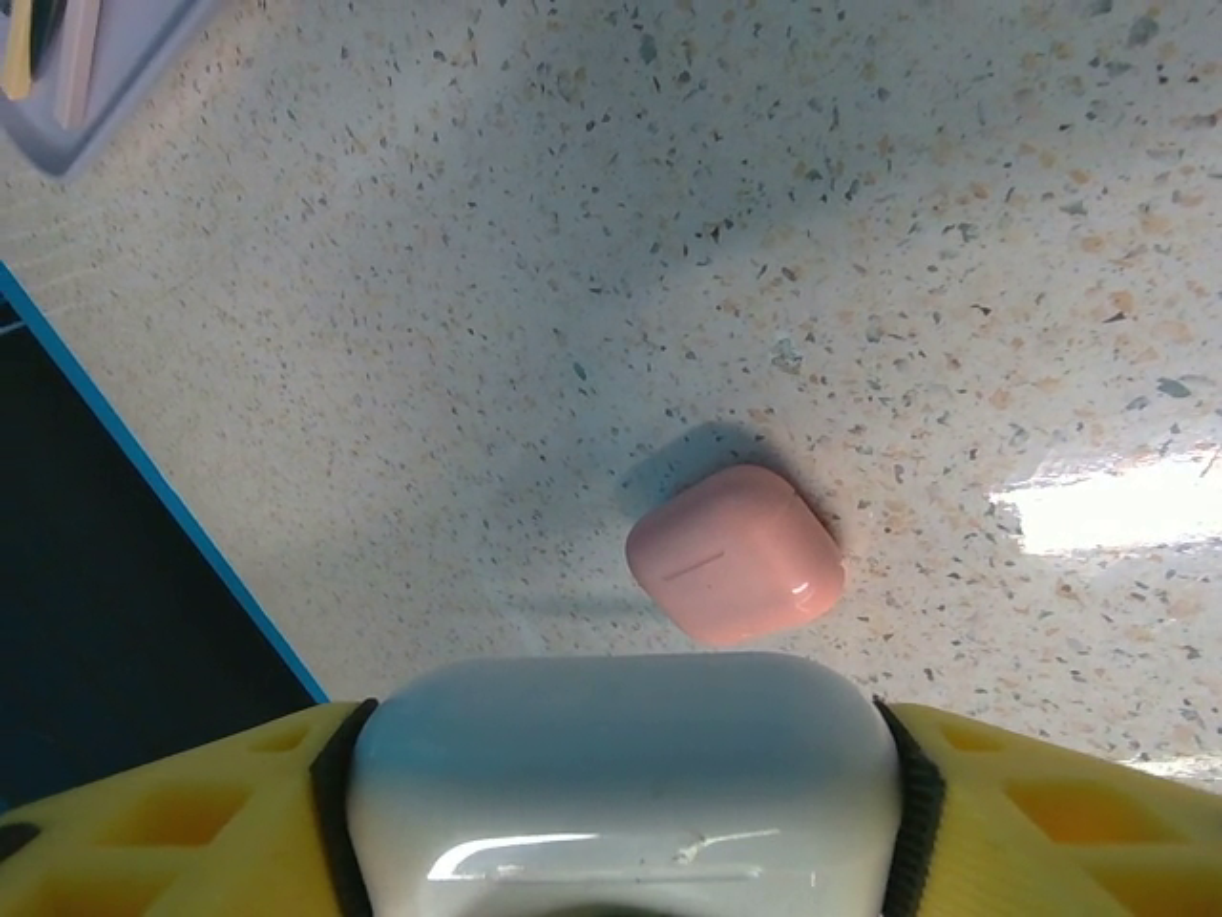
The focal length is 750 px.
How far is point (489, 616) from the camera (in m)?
0.322
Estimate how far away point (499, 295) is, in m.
0.215
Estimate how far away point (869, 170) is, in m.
0.140
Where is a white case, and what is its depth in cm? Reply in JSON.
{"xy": [621, 767], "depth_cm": 7.0}
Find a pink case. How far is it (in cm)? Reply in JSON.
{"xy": [736, 554], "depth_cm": 18.5}
